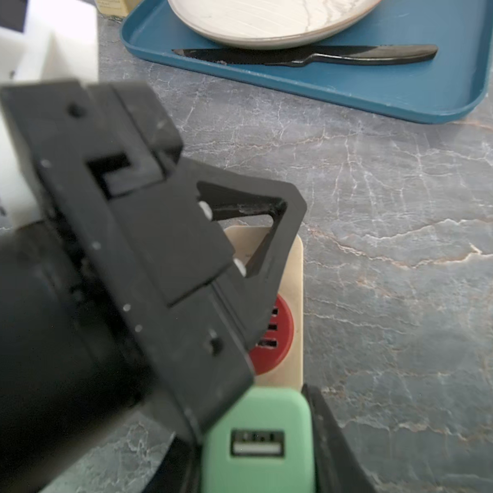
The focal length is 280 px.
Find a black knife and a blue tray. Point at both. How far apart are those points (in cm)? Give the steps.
Black knife: pixel (392, 54), depth ≈ 21.4 cm
Blue tray: pixel (433, 91), depth ≈ 20.2 cm
Offset across the image ≈ 4.1 cm
Depth offset = 21.4 − 20.2 = 1.2 cm
Total distance = √(offset across the image² + depth offset²) = √(4.1² + 1.2²) = 4.3 cm
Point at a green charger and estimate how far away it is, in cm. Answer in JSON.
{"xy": [249, 464], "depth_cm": 6.6}
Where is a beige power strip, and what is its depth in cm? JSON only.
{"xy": [285, 375], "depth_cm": 11.7}
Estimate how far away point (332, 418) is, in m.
0.079
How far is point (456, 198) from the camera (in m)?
0.170
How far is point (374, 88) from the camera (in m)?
0.211
